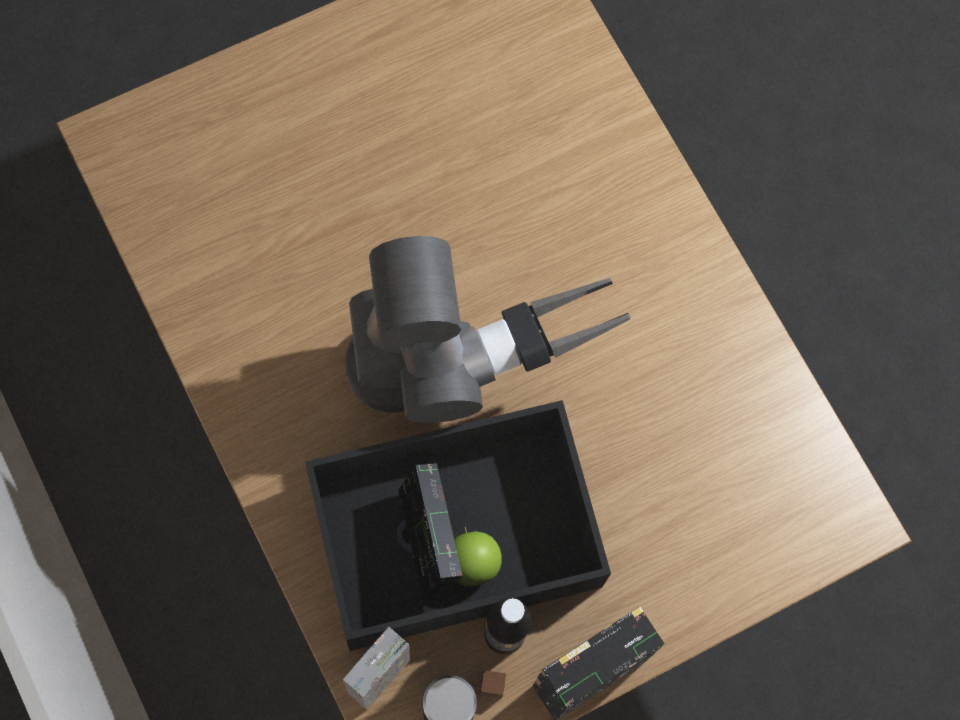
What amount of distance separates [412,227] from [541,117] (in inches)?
11.02

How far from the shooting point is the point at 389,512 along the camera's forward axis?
2452 millimetres

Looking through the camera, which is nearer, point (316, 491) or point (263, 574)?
point (316, 491)

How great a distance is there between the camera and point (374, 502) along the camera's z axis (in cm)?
245.6

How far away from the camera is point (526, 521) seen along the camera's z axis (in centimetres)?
245.5

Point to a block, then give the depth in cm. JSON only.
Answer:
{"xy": [492, 684], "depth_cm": 234.6}

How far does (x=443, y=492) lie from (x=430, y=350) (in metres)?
0.308

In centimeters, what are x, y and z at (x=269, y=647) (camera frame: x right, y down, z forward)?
(-39.1, 53.4, 307.8)

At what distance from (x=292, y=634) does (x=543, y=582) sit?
32.05 inches

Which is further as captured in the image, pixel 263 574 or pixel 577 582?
pixel 263 574

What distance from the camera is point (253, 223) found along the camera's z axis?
258.2 cm

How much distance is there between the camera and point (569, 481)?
2443 millimetres

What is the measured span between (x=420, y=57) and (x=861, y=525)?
1013 millimetres

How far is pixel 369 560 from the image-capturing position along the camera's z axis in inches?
95.67

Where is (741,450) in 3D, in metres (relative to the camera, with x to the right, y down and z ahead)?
(0.395, 0.137, 2.501)

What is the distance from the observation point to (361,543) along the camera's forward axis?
2.437 m

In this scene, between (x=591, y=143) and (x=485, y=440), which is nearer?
(x=485, y=440)

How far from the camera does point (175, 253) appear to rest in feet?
8.409
